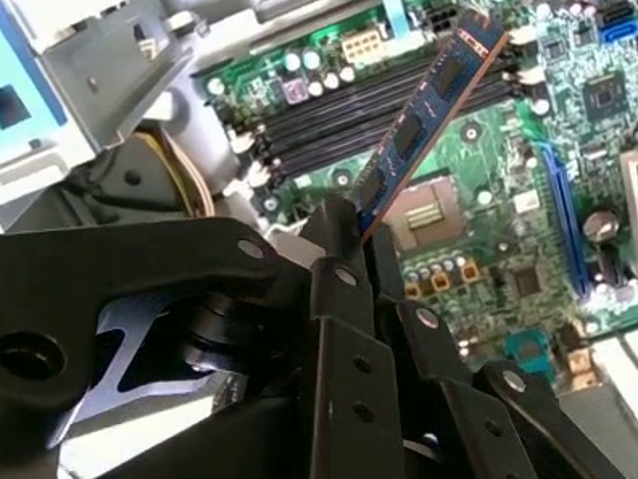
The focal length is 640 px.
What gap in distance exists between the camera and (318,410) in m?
0.08

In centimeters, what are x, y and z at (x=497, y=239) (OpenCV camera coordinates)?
(10.6, 0.0, 37.8)

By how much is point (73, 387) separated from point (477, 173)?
1.037 feet

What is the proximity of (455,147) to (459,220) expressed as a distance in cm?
4.4

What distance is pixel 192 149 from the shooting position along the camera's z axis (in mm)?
362

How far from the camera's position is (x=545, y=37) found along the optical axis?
1.061 ft

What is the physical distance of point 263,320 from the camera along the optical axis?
0.11m

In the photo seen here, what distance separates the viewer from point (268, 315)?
110mm

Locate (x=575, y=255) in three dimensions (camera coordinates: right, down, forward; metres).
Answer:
(0.153, 0.010, 0.376)

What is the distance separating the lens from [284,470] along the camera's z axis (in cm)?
7.6

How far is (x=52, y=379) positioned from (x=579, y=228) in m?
0.36

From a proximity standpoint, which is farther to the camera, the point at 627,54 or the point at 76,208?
the point at 76,208

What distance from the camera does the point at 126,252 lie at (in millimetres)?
94

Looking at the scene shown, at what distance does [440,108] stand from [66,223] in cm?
29.7

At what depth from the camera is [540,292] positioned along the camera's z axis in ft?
1.30

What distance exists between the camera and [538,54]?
317 millimetres

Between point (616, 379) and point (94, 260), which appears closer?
point (94, 260)

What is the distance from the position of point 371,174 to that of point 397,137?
1.1 centimetres

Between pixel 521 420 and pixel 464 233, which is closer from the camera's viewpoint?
pixel 521 420

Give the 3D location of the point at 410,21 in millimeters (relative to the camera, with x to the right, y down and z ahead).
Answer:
(45, -106, 313)

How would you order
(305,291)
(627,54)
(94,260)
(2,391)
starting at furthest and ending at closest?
(627,54) → (305,291) → (94,260) → (2,391)

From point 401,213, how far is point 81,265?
11.60 inches

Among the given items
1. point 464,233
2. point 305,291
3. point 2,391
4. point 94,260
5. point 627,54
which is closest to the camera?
point 2,391
